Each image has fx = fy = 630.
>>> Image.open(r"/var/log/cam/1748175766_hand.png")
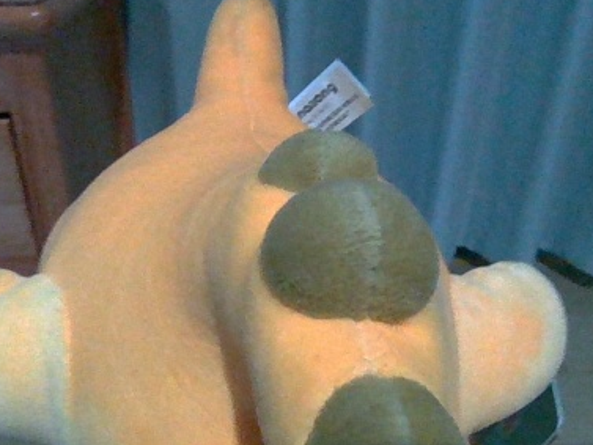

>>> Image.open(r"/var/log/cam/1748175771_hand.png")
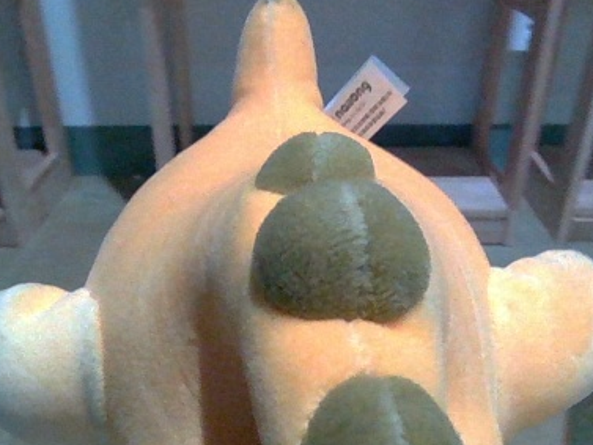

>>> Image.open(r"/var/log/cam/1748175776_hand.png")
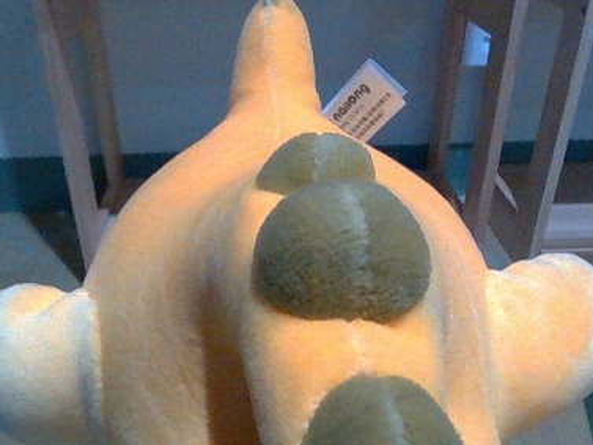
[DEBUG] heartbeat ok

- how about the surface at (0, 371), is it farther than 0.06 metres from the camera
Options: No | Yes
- Yes
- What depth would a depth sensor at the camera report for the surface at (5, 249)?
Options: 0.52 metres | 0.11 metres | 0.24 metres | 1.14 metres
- 1.14 metres
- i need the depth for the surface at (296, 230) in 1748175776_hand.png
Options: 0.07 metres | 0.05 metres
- 0.07 metres
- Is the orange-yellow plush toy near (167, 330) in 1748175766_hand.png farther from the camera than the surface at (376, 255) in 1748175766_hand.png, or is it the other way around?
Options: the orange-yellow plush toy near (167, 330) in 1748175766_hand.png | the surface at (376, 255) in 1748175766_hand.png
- the orange-yellow plush toy near (167, 330) in 1748175766_hand.png
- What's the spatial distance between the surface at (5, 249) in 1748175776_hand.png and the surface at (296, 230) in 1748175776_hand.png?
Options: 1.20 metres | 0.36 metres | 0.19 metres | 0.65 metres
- 1.20 metres
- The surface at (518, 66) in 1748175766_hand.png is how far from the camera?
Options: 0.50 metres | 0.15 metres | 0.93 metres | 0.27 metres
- 0.93 metres
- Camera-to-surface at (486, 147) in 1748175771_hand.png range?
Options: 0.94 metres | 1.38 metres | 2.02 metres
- 1.38 metres
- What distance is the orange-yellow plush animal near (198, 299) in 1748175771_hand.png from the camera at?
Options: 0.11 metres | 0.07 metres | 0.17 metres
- 0.11 metres
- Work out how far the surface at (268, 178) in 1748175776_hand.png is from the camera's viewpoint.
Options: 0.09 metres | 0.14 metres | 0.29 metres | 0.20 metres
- 0.09 metres
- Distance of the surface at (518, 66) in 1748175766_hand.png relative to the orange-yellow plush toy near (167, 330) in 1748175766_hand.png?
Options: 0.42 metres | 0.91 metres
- 0.91 metres
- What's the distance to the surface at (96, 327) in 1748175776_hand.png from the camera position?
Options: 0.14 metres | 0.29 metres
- 0.14 metres
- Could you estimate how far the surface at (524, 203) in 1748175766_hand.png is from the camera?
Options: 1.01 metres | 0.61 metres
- 1.01 metres
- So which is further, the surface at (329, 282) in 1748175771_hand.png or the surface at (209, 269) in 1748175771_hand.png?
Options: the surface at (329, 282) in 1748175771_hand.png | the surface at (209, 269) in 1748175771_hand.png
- the surface at (209, 269) in 1748175771_hand.png
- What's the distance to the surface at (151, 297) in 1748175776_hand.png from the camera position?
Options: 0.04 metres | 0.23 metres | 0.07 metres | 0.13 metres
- 0.13 metres
